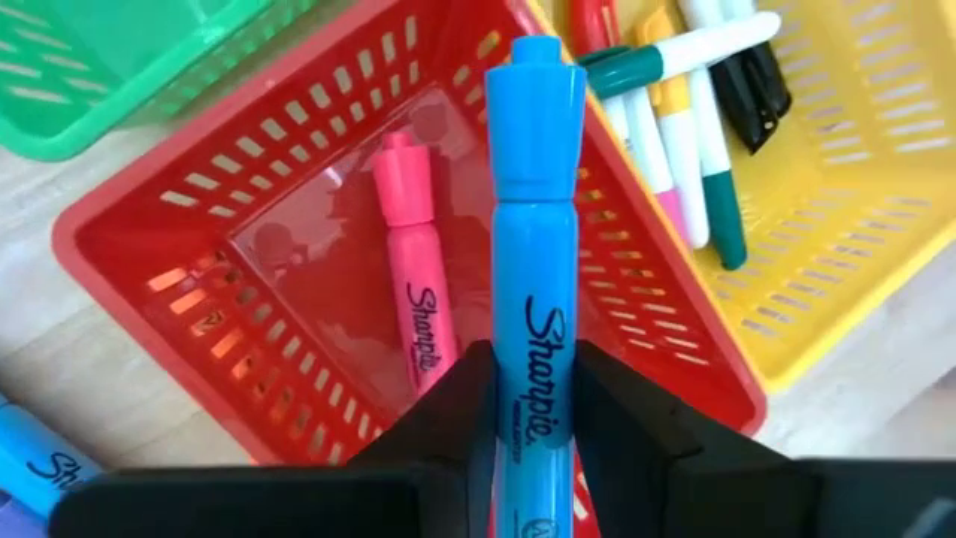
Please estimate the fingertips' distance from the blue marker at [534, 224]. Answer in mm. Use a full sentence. Right now, the blue marker at [534, 224] is 40 millimeters from the gripper tips.
